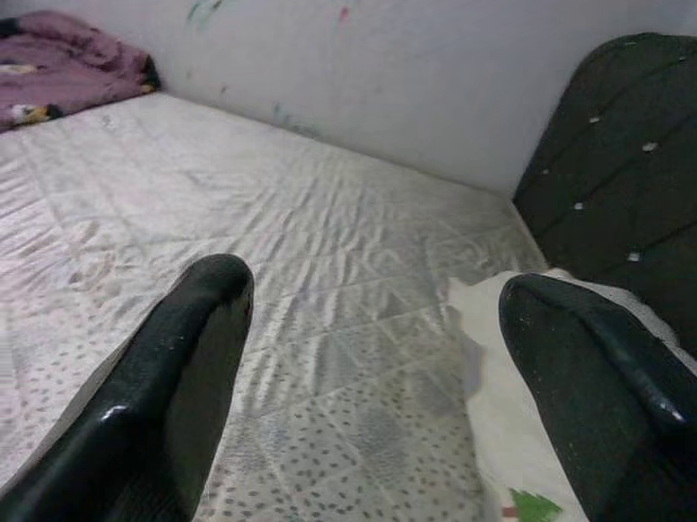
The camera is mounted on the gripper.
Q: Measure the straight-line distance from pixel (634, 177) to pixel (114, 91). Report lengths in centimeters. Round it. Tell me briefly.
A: Measured in 3D, the distance from pixel (634, 177) to pixel (114, 91) is 134 centimeters.
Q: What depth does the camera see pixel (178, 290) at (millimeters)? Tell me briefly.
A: The z-distance from the camera to pixel (178, 290) is 82 millimeters.
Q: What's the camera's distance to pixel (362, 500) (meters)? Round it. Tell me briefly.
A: Measured from the camera, pixel (362, 500) is 0.47 meters away.
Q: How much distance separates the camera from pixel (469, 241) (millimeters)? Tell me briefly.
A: The distance from the camera to pixel (469, 241) is 1107 millimeters.
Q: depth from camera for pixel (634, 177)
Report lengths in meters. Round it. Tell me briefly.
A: The range from the camera to pixel (634, 177) is 0.88 meters.
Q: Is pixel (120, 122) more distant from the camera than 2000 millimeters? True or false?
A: false
